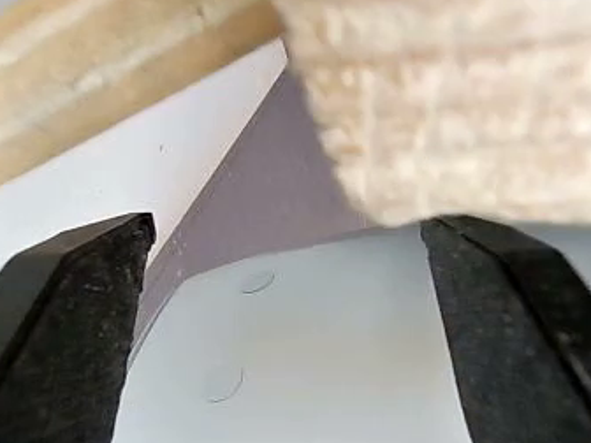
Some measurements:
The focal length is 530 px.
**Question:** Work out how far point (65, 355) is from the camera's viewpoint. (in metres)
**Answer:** 0.071m

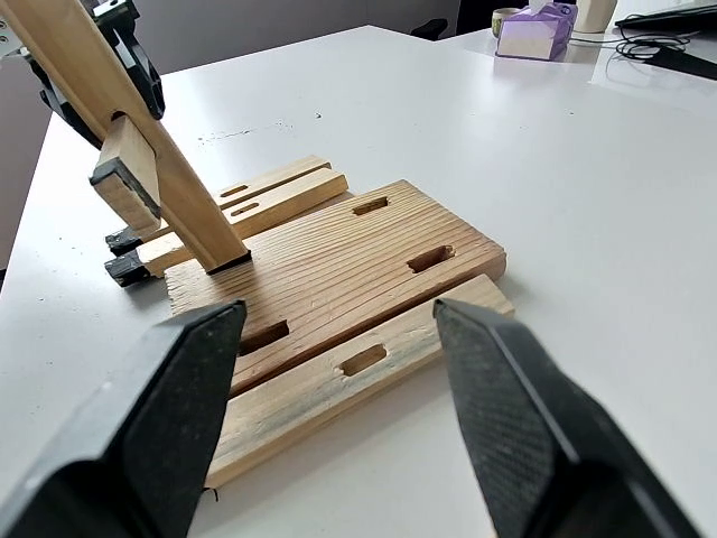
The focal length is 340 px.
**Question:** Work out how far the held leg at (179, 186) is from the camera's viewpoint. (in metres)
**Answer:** 0.208m

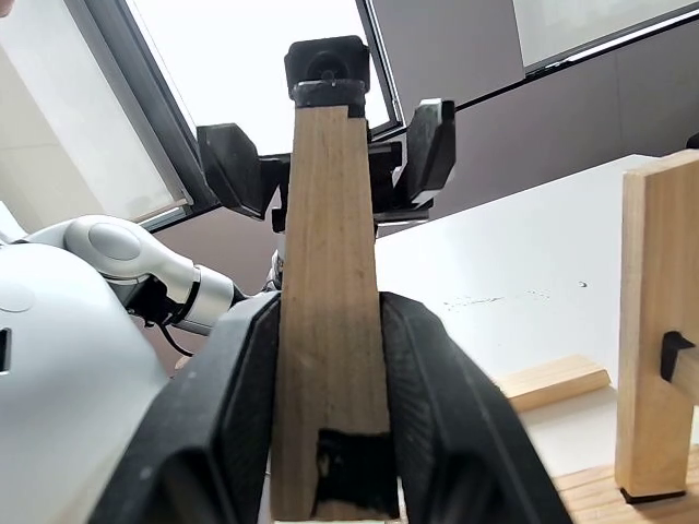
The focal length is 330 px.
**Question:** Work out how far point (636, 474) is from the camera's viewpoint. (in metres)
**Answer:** 0.210m

